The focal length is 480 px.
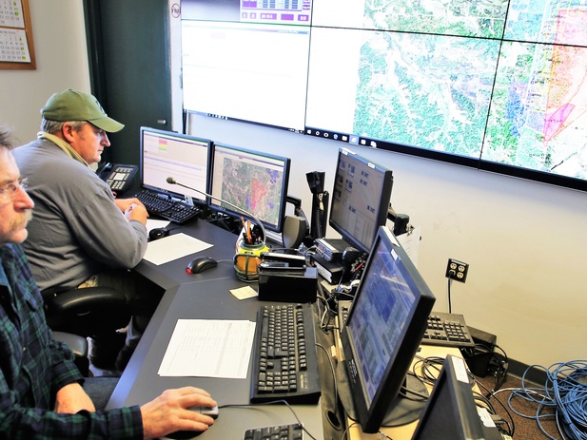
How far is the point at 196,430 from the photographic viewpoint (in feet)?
3.59

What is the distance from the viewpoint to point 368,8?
8.84 ft

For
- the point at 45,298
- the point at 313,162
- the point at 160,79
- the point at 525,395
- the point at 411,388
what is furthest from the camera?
the point at 160,79

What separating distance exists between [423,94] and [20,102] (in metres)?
3.06

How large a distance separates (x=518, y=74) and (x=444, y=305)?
1333 mm

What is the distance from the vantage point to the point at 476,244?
102 inches

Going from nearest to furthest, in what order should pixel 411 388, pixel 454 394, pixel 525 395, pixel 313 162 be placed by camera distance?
pixel 454 394
pixel 411 388
pixel 525 395
pixel 313 162

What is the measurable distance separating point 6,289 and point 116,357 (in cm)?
133

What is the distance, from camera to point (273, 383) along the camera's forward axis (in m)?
1.22

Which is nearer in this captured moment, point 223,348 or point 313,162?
point 223,348

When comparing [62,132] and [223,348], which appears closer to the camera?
[223,348]

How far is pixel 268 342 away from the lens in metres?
1.40

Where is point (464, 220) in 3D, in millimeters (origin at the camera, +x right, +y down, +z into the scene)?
(962, 0, 2595)

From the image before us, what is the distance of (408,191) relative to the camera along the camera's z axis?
9.06 feet

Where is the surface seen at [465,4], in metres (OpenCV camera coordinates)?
(0.85, -1.05, 2.34)

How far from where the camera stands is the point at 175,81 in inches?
152

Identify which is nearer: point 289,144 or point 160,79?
point 289,144

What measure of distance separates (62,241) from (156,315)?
686mm

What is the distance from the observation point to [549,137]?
220 cm

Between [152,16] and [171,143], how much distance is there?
63.9 inches

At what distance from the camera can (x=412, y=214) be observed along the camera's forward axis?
110 inches

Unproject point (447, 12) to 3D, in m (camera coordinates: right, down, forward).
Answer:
(0.78, -1.03, 2.40)

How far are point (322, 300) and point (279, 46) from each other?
6.42ft
